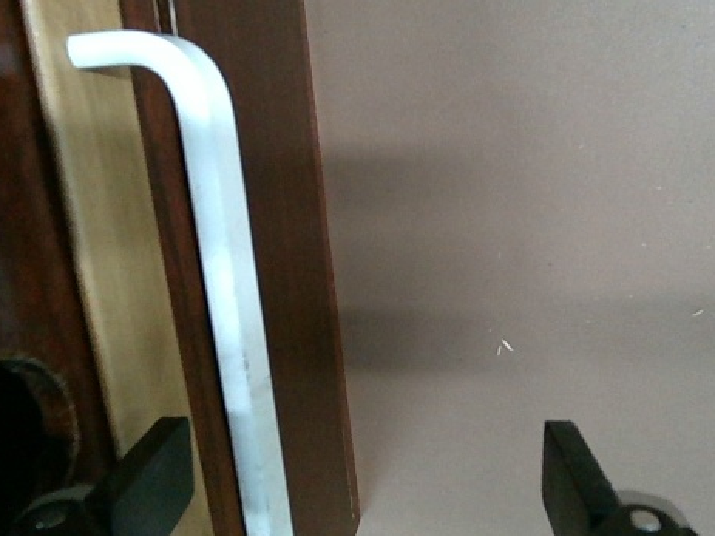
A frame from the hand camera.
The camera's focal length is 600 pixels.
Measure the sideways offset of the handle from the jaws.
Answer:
Looks like 3.4 cm to the left.
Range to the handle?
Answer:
The depth is 12.7 cm.
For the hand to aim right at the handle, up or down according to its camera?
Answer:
Needs to go up.
